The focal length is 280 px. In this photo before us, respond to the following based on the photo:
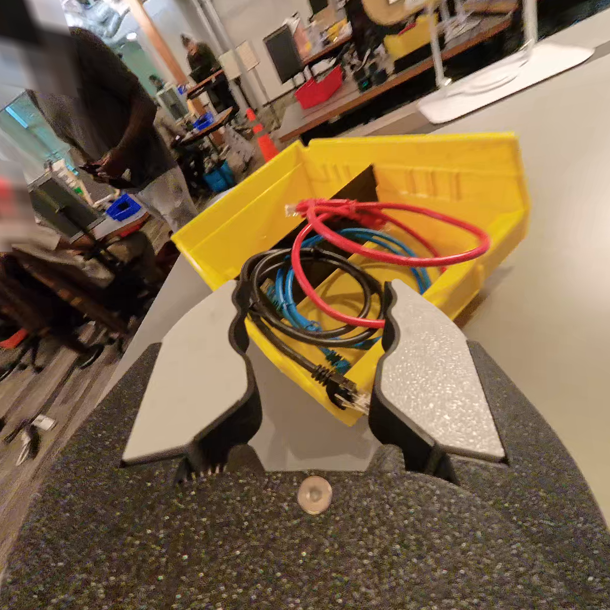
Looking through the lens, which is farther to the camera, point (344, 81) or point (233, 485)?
point (344, 81)

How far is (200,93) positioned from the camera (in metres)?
4.661

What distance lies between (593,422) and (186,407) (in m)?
0.208

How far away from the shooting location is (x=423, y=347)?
85mm

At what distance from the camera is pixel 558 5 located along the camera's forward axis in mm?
1227

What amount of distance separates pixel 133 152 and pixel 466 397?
1.730m

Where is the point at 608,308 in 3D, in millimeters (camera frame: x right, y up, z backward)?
(205, -2, -180)

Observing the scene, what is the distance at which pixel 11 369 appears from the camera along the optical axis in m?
2.952

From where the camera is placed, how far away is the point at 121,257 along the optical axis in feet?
6.975

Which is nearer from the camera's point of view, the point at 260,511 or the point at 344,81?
the point at 260,511

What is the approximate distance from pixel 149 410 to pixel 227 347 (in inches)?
1.01

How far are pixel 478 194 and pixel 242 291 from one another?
0.685 ft

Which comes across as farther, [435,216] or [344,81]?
[344,81]

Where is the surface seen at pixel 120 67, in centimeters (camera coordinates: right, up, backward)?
(-79.0, 102.9, -124.9)

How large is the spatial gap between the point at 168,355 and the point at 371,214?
0.240 m

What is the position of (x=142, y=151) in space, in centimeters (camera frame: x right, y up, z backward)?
(-78.0, 74.9, -140.5)

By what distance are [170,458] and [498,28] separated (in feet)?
6.425

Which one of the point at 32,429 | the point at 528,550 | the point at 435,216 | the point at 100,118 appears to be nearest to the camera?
the point at 528,550

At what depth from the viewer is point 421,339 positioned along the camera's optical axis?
3.47 inches

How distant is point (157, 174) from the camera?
1.493 meters

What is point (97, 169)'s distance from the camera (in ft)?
4.475

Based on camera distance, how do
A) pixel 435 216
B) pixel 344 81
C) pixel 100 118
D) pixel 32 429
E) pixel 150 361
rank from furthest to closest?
pixel 32 429, pixel 344 81, pixel 100 118, pixel 435 216, pixel 150 361

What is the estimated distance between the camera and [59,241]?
5.696ft
